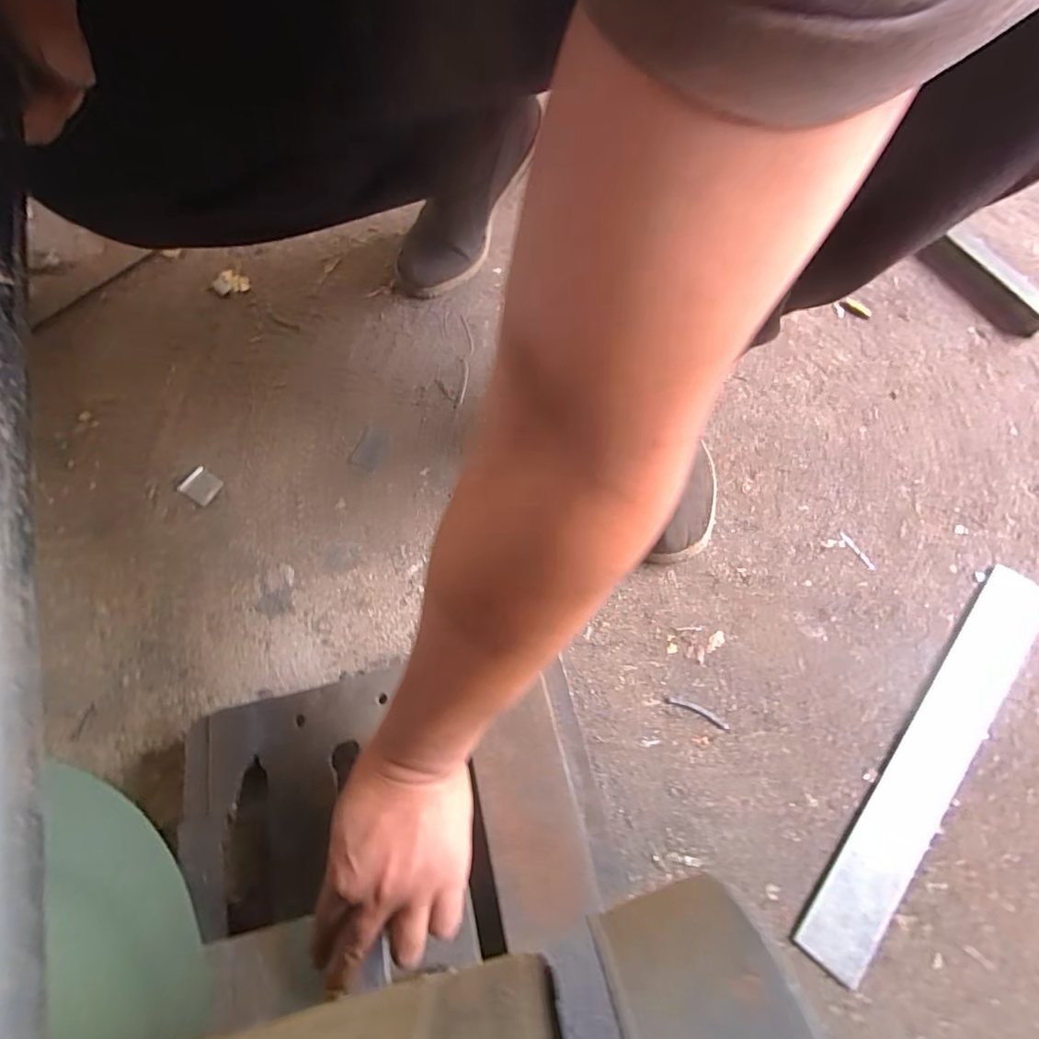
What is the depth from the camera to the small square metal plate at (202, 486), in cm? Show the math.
Opposite edges: (186, 476), (215, 498)
True size parallel to the image plane ≈ 4.0 cm
Apparent size = √((215 − 186)² + (498 − 476)²) = 36 px
Focal length ≈ 520 px
Distance from the camera = focal length × true size ÷ apparent size = 520 × 4.0 ÷ 36 = 57.8 cm
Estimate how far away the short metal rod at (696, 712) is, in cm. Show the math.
Opposite edges: (665, 697), (730, 728)
True size parallel to the image plane ≈ 6.5 cm
Apparent size = √((730 − 665)² + (728 − 697)²) = 72 px
Distance from the camera = focal length × true size ÷ apparent size = 520 × 6.5 ÷ 72 = 46.9 cm
